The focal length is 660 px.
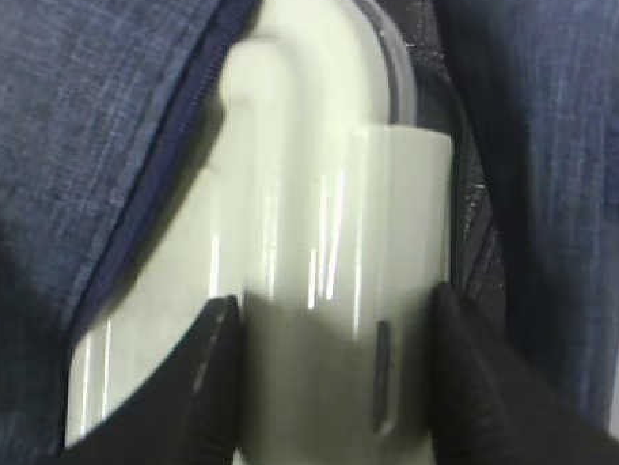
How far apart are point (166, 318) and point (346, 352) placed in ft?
0.163

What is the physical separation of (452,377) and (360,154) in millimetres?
36

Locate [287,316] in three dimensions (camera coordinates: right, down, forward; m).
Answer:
(-0.004, 0.013, 0.109)

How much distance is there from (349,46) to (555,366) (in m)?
0.081

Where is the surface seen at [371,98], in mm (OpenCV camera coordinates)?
(10, -21, 104)

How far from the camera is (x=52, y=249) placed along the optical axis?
142mm

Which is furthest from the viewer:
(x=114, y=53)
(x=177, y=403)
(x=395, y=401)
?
(x=114, y=53)

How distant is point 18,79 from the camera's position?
0.144 m

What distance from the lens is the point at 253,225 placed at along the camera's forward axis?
4.49 inches

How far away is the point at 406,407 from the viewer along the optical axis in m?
0.107

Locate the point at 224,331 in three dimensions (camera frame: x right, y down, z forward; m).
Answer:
(-0.013, 0.015, 0.101)

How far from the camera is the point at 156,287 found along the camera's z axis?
14.1 centimetres

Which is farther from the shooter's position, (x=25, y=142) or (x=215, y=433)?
(x=25, y=142)

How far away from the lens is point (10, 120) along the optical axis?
14.4 centimetres

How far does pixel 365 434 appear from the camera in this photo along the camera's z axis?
10.5cm

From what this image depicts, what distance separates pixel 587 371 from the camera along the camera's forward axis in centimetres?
13.7

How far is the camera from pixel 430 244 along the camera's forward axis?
4.27 inches

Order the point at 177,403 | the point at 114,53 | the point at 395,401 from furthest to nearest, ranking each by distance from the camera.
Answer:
the point at 114,53 > the point at 395,401 > the point at 177,403

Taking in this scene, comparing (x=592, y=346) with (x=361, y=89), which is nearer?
(x=361, y=89)

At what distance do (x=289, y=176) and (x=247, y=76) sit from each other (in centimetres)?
2.2

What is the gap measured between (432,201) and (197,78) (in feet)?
0.169

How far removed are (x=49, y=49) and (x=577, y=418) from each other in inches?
4.78
